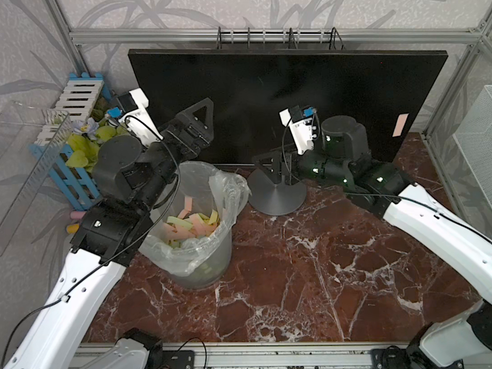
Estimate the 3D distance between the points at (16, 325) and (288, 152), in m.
0.446
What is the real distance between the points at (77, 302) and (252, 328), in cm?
51.4
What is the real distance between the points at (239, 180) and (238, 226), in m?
0.208
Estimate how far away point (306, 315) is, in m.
0.828
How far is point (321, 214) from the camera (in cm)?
101.7
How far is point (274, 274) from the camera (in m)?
0.899
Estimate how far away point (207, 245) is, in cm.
65.7
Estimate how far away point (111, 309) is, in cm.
83.9
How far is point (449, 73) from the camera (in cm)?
109.0
